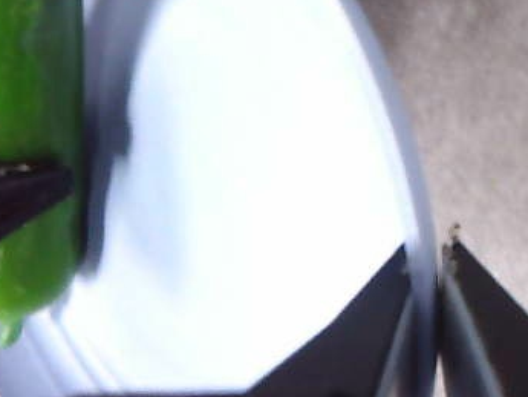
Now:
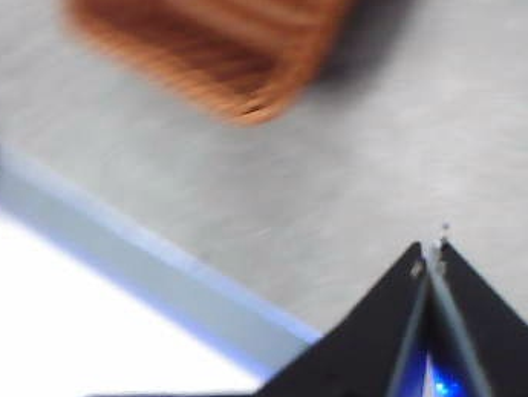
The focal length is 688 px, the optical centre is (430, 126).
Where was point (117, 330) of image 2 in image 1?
out of view
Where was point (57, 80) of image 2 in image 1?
hidden
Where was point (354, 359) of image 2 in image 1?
on the gripper
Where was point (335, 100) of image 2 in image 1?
hidden
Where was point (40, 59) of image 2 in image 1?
out of view
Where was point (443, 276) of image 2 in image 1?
on the gripper
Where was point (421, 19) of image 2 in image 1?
hidden
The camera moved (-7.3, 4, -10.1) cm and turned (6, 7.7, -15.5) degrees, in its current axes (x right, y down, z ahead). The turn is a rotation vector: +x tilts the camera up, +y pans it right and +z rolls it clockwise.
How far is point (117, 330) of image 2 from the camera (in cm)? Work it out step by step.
Match in image 1: out of view, so can't triangulate
Estimated depth ~ 45.2 cm
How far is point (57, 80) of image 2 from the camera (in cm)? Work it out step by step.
Match in image 1: hidden, so can't triangulate
Estimated depth ~ 51.3 cm
